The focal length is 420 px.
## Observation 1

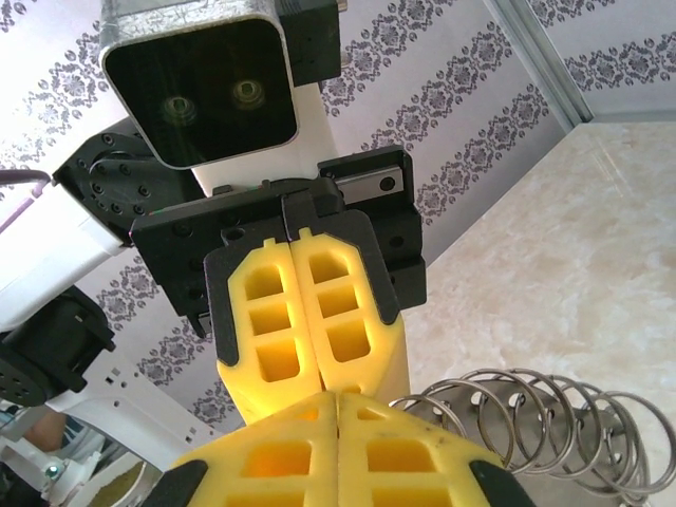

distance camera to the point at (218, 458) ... 0.06 meters
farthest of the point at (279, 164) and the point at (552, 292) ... The point at (552, 292)
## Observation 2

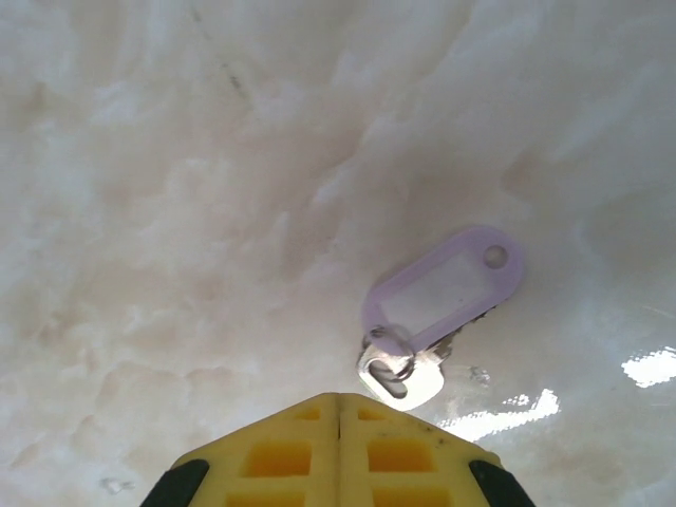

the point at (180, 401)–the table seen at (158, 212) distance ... 0.07 meters
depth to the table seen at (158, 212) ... 0.14 meters
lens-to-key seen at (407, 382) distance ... 0.13 meters
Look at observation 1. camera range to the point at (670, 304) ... 0.40 meters
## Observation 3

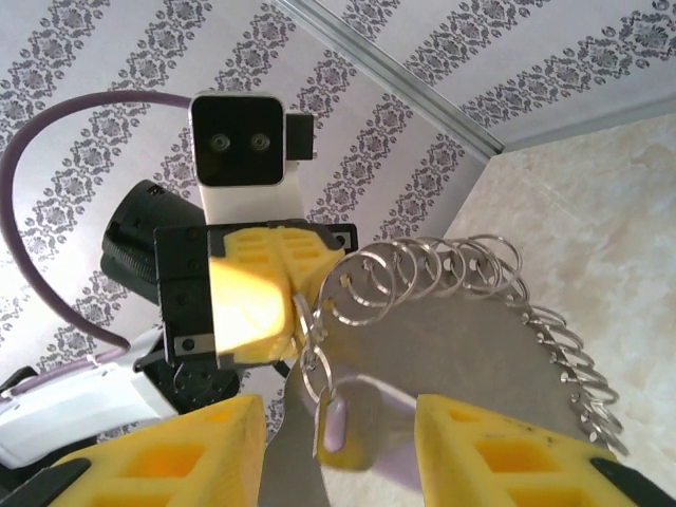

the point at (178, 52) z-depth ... 0.72 meters
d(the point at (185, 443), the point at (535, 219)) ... 0.58 meters
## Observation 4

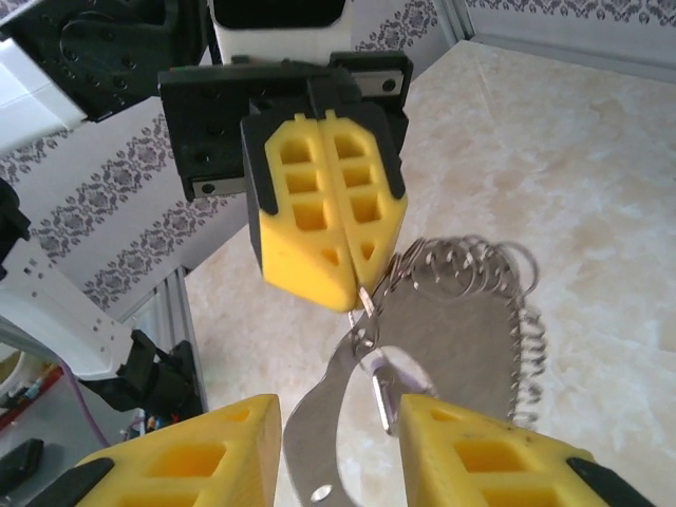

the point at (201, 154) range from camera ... 0.17 meters
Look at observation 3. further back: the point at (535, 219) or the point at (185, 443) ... The point at (535, 219)
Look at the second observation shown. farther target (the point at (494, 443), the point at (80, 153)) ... The point at (80, 153)
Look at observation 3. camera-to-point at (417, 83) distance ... 0.78 meters
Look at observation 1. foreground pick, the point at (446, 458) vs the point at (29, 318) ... The point at (446, 458)
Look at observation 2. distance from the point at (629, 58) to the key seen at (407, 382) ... 0.10 meters
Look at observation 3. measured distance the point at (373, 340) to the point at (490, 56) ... 0.61 meters
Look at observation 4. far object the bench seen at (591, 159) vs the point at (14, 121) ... The bench seen at (591, 159)
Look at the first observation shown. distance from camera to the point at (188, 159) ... 0.13 meters
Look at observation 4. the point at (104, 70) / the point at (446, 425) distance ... 0.23 meters
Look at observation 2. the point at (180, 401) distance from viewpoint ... 0.15 meters
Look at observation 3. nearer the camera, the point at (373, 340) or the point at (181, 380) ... The point at (373, 340)
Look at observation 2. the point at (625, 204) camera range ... 0.10 meters
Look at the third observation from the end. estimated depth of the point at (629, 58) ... 0.10 meters
